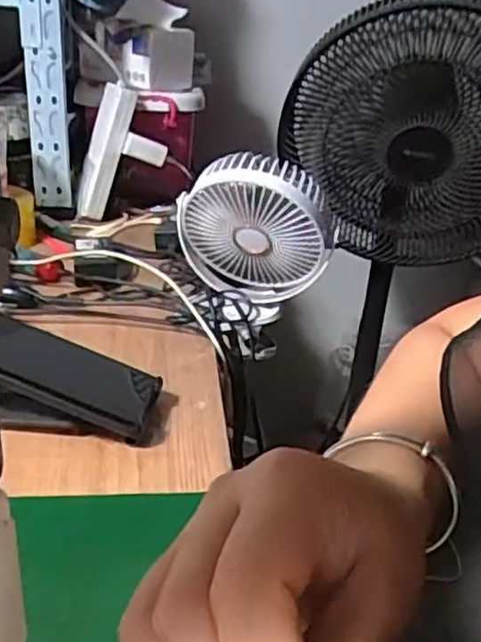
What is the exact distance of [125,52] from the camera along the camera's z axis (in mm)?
1030

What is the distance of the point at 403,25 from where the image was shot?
877mm

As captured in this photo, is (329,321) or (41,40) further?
(329,321)

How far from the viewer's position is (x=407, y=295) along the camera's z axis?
157.6 cm

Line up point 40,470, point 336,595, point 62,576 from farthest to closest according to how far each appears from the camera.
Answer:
1. point 40,470
2. point 62,576
3. point 336,595

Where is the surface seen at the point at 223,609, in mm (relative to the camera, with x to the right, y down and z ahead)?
(-4, 63, 152)

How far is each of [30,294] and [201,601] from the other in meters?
0.572

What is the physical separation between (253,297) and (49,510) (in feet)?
1.093

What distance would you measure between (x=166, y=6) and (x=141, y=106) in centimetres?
20.5

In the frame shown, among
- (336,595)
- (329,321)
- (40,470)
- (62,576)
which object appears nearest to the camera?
(336,595)

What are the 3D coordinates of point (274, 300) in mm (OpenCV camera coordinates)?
(35, -21, 715)

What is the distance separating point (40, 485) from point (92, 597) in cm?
10.5

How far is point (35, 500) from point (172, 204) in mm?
616

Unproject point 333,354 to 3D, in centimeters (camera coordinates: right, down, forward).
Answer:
(21.7, 7.7, 162.3)

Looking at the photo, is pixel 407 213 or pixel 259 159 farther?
pixel 407 213

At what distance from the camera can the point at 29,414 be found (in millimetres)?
516

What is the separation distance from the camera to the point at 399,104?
995 millimetres

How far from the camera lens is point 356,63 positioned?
0.983 metres

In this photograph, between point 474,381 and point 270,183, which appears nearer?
point 474,381

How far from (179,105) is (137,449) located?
66.4 cm

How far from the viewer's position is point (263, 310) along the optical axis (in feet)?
2.353

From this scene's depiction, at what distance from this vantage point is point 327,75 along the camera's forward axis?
0.993m

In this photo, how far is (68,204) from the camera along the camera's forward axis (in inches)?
38.49
